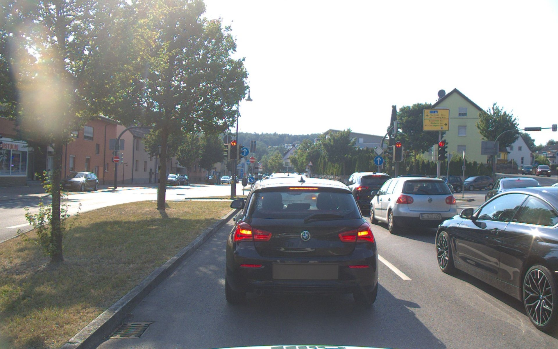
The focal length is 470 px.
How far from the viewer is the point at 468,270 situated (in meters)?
7.18

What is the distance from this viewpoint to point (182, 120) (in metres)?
15.6

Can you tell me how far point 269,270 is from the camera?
4.93m

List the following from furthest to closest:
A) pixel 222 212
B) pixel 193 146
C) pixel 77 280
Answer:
pixel 193 146, pixel 222 212, pixel 77 280

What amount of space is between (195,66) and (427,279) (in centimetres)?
1069

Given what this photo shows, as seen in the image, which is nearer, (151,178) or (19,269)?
(19,269)

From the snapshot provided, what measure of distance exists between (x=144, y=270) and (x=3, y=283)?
5.66ft

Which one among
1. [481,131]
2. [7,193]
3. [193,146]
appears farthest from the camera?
[193,146]

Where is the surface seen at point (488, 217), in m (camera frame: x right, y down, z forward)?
(2.87, 0.61, 6.55)

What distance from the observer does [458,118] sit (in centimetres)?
6906

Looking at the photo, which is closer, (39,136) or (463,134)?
(39,136)

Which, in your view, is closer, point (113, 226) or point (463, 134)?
point (113, 226)

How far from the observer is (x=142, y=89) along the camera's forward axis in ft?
50.8

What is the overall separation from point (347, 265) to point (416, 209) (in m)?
7.71

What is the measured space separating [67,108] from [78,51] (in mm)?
1160

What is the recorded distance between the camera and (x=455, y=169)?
55710mm

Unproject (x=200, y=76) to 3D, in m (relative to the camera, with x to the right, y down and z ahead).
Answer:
(-2.66, -2.93, 15.11)

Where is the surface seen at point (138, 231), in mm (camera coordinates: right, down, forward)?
(-3490, 1372, 11317)

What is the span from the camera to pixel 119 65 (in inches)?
242

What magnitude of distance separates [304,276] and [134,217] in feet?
36.1

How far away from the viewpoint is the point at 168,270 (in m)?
6.82

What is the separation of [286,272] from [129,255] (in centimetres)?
389

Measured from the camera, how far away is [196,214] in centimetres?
1655
